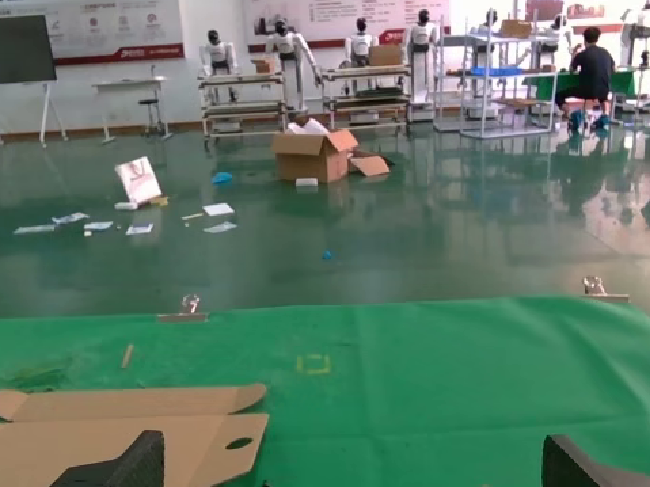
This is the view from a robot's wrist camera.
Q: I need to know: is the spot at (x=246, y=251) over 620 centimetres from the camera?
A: no
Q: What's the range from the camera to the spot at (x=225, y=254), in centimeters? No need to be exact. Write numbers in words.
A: three hundred twenty-eight centimetres
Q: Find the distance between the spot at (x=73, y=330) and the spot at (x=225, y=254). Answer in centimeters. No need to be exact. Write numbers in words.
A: two hundred fifty-five centimetres
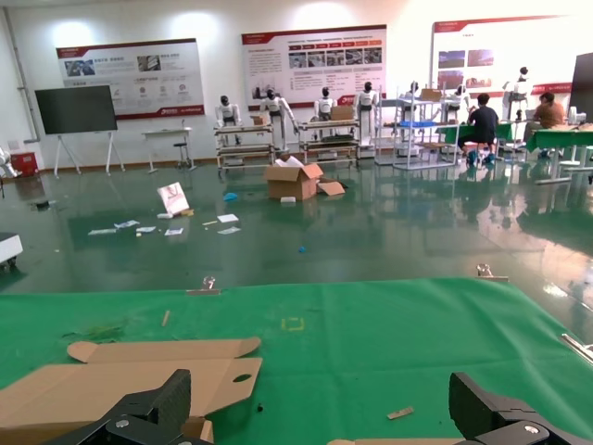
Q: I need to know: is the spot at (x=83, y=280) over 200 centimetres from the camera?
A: yes
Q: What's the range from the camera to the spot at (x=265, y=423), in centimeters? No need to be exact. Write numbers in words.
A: forty-three centimetres
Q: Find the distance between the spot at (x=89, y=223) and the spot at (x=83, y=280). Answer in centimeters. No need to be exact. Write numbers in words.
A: one hundred fifty-six centimetres
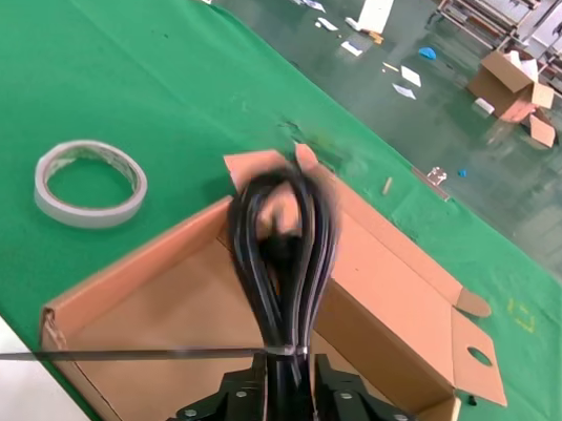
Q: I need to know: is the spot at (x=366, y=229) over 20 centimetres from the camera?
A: yes
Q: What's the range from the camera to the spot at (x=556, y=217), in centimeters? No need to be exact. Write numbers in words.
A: three hundred sixteen centimetres
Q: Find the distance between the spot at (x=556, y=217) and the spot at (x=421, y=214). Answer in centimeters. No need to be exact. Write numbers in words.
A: three hundred twenty centimetres
